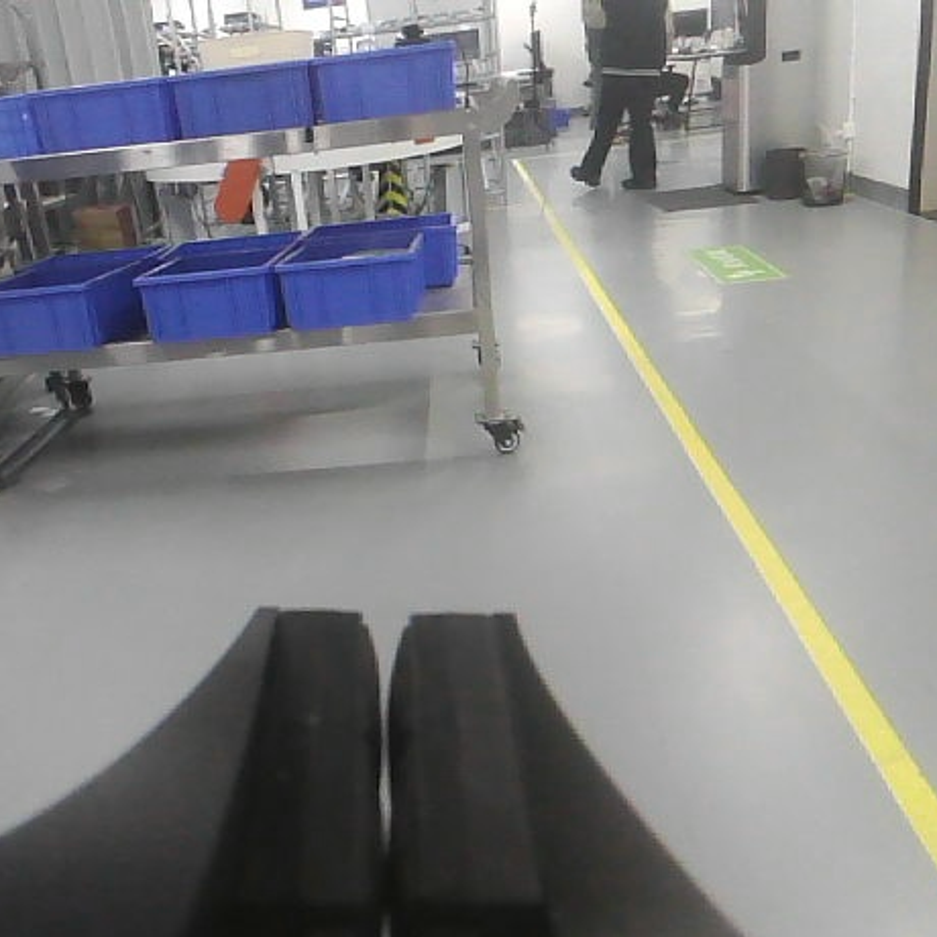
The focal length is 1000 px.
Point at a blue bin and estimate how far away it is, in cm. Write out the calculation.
Location: (400, 80)
Endpoints: (316, 90), (453, 75)
Apparent span = sqrt((453 - 316)^2 + (90 - 75)^2) = 138 px
Actual span: about 33.3 cm
Distance = focal length * actual span / apparent span = 1000 * 33.3 / 138 = 241.3 cm
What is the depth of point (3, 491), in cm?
284.0
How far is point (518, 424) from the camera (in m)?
2.605
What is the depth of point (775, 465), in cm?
236.1
